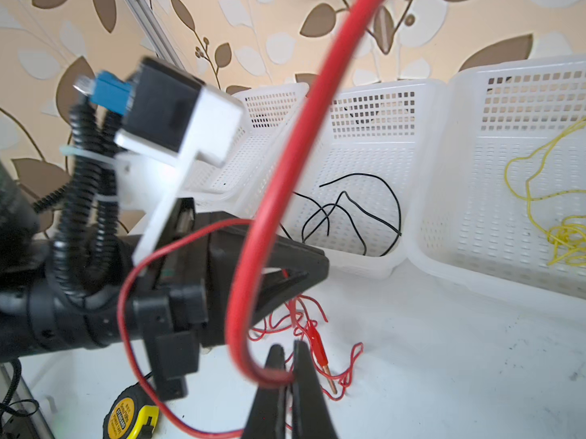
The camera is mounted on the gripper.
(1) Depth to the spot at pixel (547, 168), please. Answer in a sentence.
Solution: The camera's distance to the spot at pixel (547, 168) comes out to 0.382 meters.
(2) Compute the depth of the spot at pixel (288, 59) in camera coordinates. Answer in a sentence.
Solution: From the lens, the spot at pixel (288, 59) is about 0.603 meters away.
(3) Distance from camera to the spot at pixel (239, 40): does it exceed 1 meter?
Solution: no
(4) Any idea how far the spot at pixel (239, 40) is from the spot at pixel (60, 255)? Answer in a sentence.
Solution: A string stretched from the spot at pixel (239, 40) to the spot at pixel (60, 255) would measure 0.660 meters.
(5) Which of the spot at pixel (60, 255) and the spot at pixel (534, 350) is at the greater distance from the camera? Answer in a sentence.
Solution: Between the spot at pixel (60, 255) and the spot at pixel (534, 350), the greater distance from the camera belongs to the spot at pixel (534, 350).
